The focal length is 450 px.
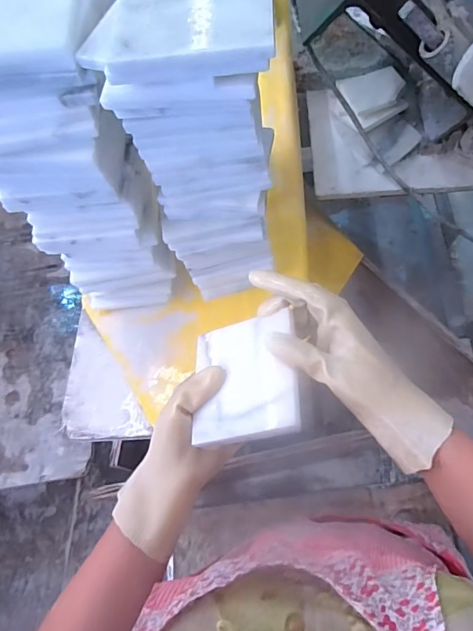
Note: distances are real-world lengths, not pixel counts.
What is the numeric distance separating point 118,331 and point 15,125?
0.315 meters

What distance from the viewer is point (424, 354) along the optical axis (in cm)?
79.1

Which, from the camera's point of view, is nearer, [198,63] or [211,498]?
[198,63]

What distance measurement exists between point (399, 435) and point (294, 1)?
585 millimetres

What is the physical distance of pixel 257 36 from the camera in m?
0.246

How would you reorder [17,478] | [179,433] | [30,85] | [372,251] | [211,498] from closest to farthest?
1. [30,85]
2. [179,433]
3. [17,478]
4. [211,498]
5. [372,251]

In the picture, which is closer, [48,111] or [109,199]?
[48,111]

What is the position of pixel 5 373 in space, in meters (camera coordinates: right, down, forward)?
(-0.588, 0.142, 1.244)

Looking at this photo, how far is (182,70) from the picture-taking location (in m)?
0.263

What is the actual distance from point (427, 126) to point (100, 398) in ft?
2.163

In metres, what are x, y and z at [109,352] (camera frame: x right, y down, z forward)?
(-0.160, 0.044, 0.603)

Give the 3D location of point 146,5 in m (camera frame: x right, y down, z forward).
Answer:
(-0.057, -0.197, 0.275)

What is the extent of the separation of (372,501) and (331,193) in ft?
2.604

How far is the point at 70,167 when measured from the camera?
0.370 meters

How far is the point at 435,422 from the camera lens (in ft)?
1.135

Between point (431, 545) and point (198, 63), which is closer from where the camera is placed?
point (198, 63)

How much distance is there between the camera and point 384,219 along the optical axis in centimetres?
150.3

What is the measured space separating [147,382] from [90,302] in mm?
137

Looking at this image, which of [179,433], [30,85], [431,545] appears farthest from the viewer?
[431,545]

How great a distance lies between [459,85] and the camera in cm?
47.8

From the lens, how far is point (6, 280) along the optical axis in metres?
1.350

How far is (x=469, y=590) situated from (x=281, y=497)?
998mm

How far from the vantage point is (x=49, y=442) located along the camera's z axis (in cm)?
113.6
